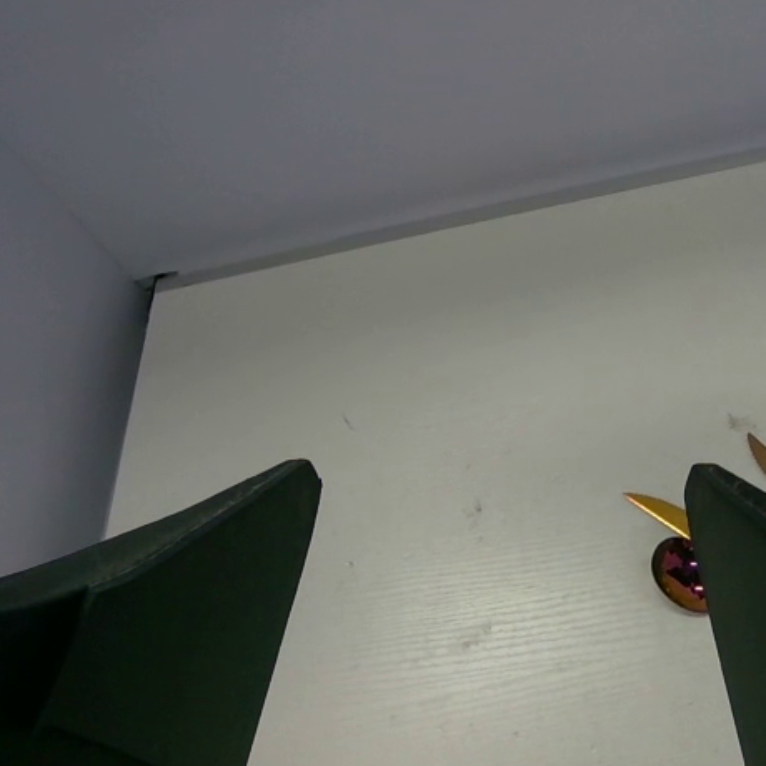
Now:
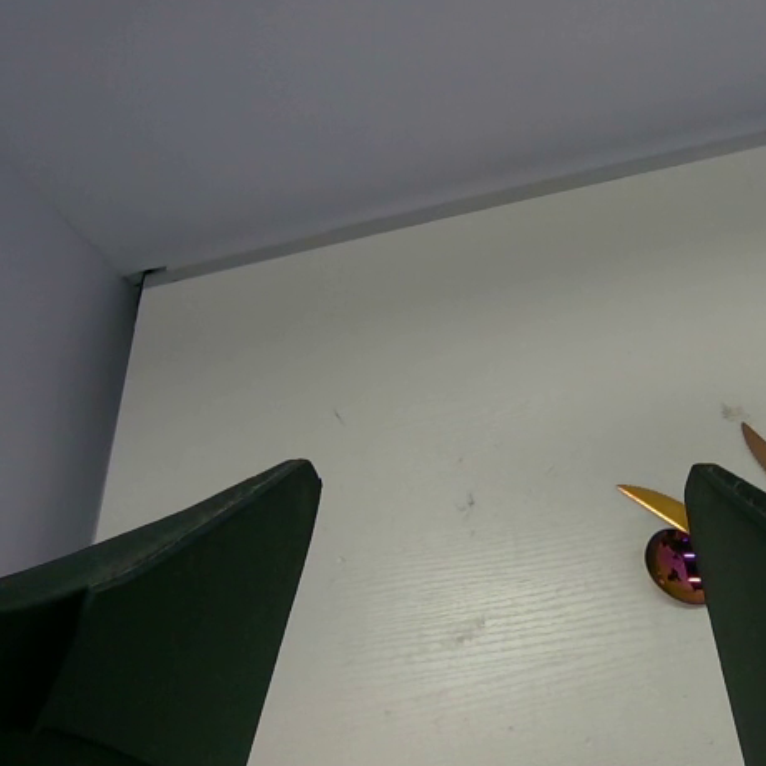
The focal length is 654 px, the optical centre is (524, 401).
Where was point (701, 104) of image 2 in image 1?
[709, 121]
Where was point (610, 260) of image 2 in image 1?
[618, 272]
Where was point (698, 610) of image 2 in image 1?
[703, 618]
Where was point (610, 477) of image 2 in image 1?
[616, 485]
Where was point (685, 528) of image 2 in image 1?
[687, 533]
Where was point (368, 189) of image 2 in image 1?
[380, 198]
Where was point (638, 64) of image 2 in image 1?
[648, 81]
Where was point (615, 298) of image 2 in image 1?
[622, 310]
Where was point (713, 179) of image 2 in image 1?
[720, 194]
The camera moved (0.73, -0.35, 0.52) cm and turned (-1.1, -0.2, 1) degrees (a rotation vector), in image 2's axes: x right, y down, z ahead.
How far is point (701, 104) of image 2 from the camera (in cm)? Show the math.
Match in image 1: (709, 121)
Lens distortion: small
Without the rotation = (709, 121) rotated by (1.1, 0.2, -1) degrees = (708, 102)
Shift in x = 708 - 701 = 7 px, too small to triangulate
Depth by eye: about 59.0 cm
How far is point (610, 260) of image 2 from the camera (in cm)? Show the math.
Match in image 1: (618, 272)
Lens distortion: small
Without the rotation = (618, 272) rotated by (1.1, 0.2, -1) degrees = (618, 257)
Shift in x = 618 - 610 = 8 px, too small to triangulate
Depth by eye: about 54.5 cm
